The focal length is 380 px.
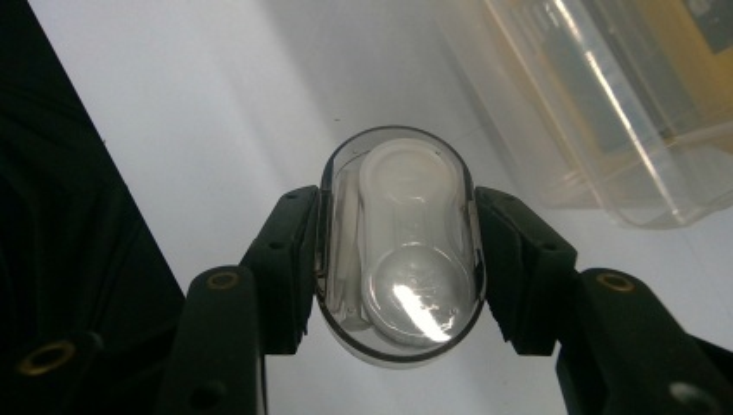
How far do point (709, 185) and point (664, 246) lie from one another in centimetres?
5.9

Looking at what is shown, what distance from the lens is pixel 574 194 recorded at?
0.282 meters

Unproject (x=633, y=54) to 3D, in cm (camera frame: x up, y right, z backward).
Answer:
(8.0, 14.0, -19.5)

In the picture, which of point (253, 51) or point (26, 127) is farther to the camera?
point (26, 127)

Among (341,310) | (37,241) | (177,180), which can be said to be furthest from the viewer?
(37,241)

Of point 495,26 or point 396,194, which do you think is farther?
point 495,26

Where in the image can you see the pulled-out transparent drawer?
[605, 111]

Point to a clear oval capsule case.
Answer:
(398, 248)

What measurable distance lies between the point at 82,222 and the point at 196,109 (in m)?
0.167

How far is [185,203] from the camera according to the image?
27.1cm

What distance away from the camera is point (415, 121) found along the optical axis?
0.920 ft

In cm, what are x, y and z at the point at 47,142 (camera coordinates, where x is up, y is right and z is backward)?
(5.9, -29.0, -33.9)

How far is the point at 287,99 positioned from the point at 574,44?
194 millimetres

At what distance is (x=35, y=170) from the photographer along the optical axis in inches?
13.23

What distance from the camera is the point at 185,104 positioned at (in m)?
0.275

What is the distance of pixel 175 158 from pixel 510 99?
0.253 meters

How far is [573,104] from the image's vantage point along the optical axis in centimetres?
25.9

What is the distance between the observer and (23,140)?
0.338 m

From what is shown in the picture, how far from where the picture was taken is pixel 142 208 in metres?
0.270
